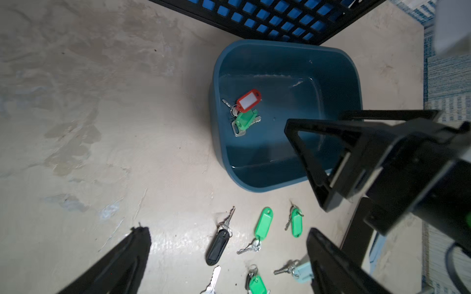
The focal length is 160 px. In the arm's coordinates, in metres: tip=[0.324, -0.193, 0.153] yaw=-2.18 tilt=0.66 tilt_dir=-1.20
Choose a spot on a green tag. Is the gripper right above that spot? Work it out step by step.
Green tag: pixel (262, 229)
Where the gripper would land: (187, 189)
Offset right in the picture ~ 0.115 m
Offset up in the picture ~ -0.065 m
Picture right, in the arm's axes = (cos(yaw), sin(yaw)) = (cos(-2.18), sin(-2.18)) = (-0.572, -0.820)
Picture up, in the arm's axes = (-sin(yaw), cos(yaw)) = (0.820, -0.572)
Move = offset right * picture right + offset up * picture up = 0.115 * (-0.572, -0.820) + (-0.065) * (0.820, -0.572) = (-0.119, -0.057) m
Target = tip + move = (0.324, -0.193) + (-0.119, -0.057) = (0.205, -0.250) m
Distance to move = sqrt((-0.119)**2 + (-0.057)**2) = 0.132 m
Lined up (within 0.02 m)? 0.132 >= 0.02, so no
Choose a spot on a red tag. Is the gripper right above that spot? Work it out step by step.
Red tag: pixel (249, 100)
Where the gripper would land: (187, 189)
Offset right in the picture ~ 0.087 m
Offset up in the picture ~ 0.120 m
Picture right, in the arm's axes = (cos(yaw), sin(yaw)) = (cos(-2.18), sin(-2.18)) = (-0.572, -0.820)
Picture up, in the arm's axes = (-sin(yaw), cos(yaw)) = (0.820, -0.572)
Move = offset right * picture right + offset up * picture up = 0.087 * (-0.572, -0.820) + 0.120 * (0.820, -0.572) = (0.049, -0.140) m
Target = tip + move = (0.324, -0.193) + (0.049, -0.140) = (0.373, -0.333) m
Distance to move = sqrt(0.049**2 + (-0.140)**2) = 0.148 m
Lined up (within 0.02 m)? 0.148 >= 0.02, so no
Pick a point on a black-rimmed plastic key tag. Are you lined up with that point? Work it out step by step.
Black-rimmed plastic key tag: pixel (219, 242)
Where the gripper would land: (187, 189)
Offset right in the picture ~ 0.045 m
Offset up in the picture ~ -0.072 m
Picture right, in the arm's axes = (cos(yaw), sin(yaw)) = (cos(-2.18), sin(-2.18)) = (-0.572, -0.820)
Picture up, in the arm's axes = (-sin(yaw), cos(yaw)) = (0.820, -0.572)
Move = offset right * picture right + offset up * picture up = 0.045 * (-0.572, -0.820) + (-0.072) * (0.820, -0.572) = (-0.085, 0.004) m
Target = tip + move = (0.324, -0.193) + (-0.085, 0.004) = (0.239, -0.189) m
Distance to move = sqrt((-0.085)**2 + 0.004**2) = 0.085 m
Lined up (within 0.02 m)? 0.085 >= 0.02, so no
